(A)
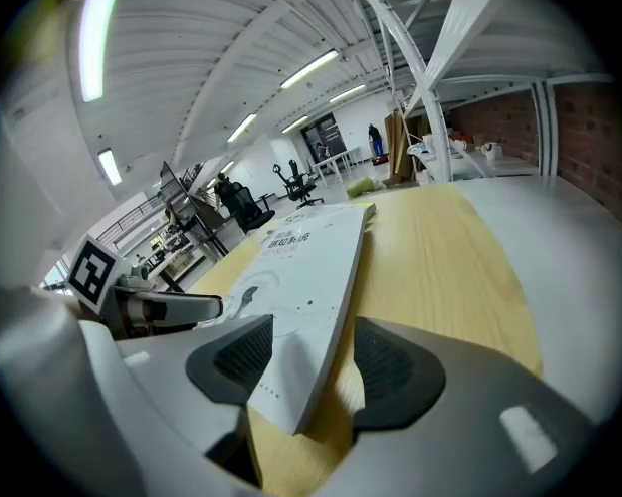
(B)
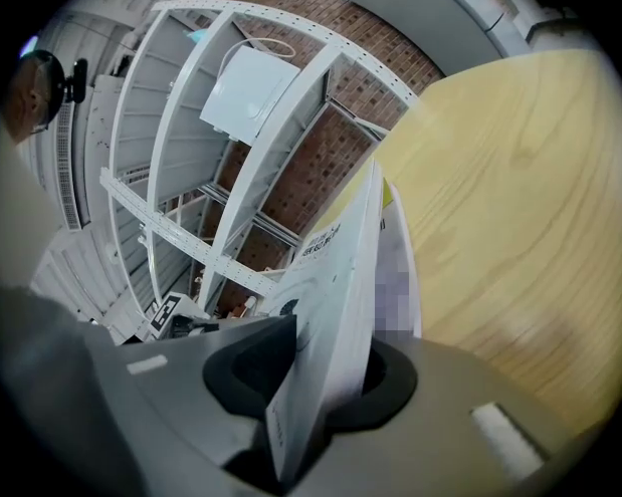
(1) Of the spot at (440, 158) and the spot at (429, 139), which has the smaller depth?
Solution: The spot at (440, 158)
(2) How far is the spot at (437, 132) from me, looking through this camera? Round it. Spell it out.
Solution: Fourteen centimetres
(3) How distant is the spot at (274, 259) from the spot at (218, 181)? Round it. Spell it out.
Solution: Eighty-five centimetres
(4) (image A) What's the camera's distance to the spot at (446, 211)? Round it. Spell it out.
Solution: Sixteen centimetres
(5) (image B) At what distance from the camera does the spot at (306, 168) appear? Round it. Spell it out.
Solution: One hundred centimetres
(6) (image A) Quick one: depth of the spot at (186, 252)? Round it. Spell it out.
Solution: Three hundred thirty-five centimetres
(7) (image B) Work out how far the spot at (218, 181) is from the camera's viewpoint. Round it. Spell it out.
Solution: One hundred two centimetres
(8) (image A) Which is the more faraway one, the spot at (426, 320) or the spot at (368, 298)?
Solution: The spot at (368, 298)
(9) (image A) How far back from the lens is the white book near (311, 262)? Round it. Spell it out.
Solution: Sixteen centimetres
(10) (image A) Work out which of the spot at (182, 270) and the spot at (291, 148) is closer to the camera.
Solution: The spot at (182, 270)
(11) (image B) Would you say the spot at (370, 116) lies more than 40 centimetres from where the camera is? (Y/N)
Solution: Y
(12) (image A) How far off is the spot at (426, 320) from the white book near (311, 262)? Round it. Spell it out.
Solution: Eleven centimetres
